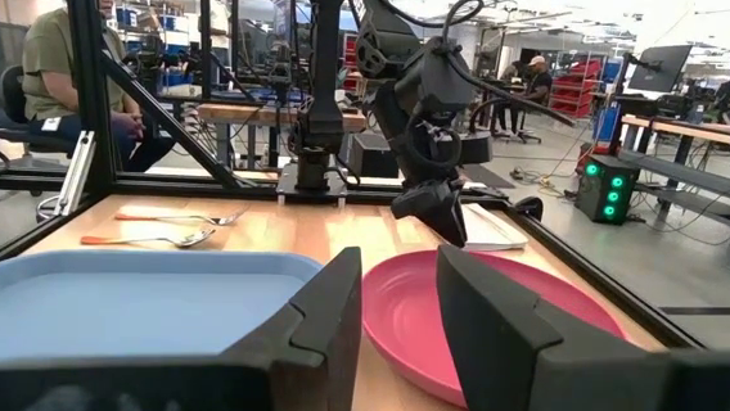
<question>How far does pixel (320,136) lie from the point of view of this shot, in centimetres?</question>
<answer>71.0 centimetres.</answer>
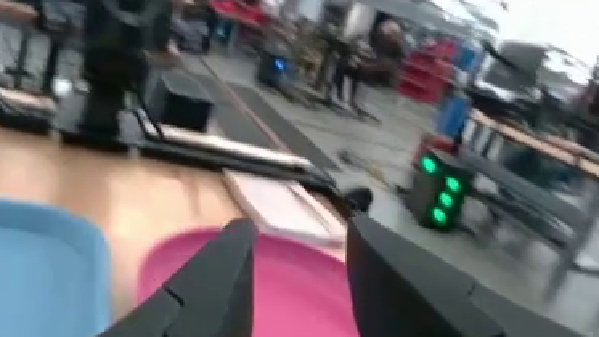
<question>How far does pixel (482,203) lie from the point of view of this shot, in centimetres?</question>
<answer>399.3 centimetres.</answer>
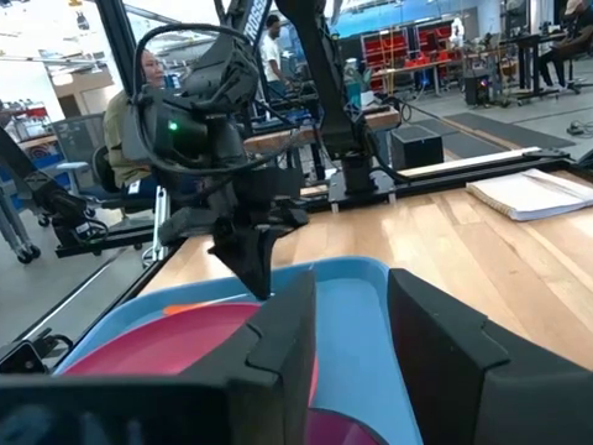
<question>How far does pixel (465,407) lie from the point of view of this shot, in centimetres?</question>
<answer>6.2 centimetres.</answer>
